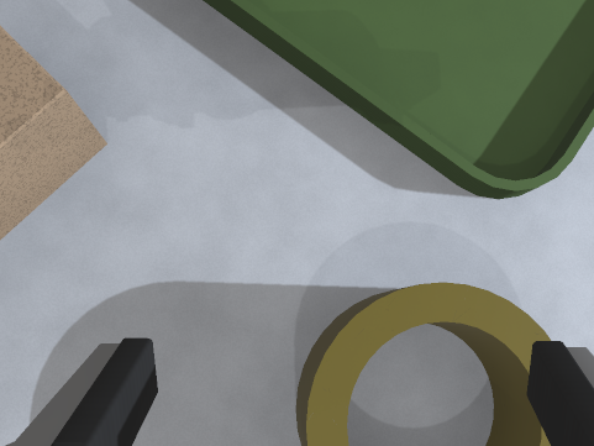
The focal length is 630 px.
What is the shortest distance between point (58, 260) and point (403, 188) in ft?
0.515

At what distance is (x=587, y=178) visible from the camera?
0.305 m

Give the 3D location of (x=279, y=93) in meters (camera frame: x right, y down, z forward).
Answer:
(-0.008, -0.060, 0.298)

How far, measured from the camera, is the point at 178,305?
11.01 inches

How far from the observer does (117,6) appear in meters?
0.298

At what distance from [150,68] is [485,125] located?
159mm

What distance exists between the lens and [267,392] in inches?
10.90

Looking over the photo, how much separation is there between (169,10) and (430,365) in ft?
0.665

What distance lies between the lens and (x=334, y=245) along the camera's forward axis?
28.9cm

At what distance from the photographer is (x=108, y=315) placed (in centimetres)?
27.7

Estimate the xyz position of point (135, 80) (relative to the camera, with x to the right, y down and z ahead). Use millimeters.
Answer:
(-73, -64, 294)

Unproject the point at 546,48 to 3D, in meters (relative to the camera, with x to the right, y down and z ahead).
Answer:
(0.124, -0.086, 0.310)

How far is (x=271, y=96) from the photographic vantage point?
0.977 feet

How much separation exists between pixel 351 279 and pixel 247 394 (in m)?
0.069

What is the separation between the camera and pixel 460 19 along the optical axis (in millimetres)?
309

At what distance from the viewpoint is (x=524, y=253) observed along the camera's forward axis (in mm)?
296
